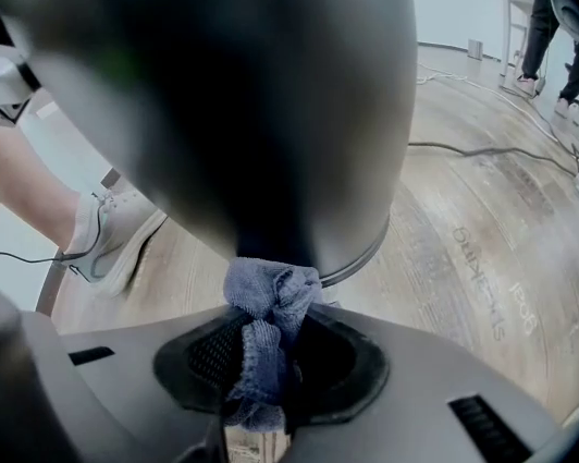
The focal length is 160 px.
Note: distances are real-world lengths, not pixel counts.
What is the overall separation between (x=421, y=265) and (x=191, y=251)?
0.288m

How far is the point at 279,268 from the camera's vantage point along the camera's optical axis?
0.346 ft

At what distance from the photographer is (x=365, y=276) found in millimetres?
147

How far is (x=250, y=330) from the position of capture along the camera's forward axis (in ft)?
0.270

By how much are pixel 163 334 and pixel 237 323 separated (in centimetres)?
4.1

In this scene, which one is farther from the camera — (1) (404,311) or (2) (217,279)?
(2) (217,279)

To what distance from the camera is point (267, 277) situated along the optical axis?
102 millimetres

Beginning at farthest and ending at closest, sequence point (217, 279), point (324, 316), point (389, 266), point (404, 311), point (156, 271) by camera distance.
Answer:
point (156, 271) > point (217, 279) > point (389, 266) > point (404, 311) > point (324, 316)

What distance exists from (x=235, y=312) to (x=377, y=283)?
12.3 cm

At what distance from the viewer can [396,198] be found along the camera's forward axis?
0.588 feet

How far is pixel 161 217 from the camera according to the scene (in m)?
0.278

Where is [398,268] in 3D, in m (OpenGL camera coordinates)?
(0.104, -0.036, -0.141)

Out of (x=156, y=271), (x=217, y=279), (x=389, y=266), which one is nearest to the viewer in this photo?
(x=389, y=266)

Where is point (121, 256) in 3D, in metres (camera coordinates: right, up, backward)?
(-0.277, -0.047, -0.193)

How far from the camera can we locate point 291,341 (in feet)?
0.277

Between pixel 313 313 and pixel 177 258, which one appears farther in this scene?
pixel 177 258

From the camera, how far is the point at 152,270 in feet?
0.725

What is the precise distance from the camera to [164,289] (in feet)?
0.642

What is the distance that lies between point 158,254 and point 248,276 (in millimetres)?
246

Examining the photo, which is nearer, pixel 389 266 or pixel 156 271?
pixel 389 266

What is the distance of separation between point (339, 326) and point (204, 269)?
187mm

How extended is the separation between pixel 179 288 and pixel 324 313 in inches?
7.99

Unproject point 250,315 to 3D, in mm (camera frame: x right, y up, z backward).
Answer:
(-23, -52, -95)
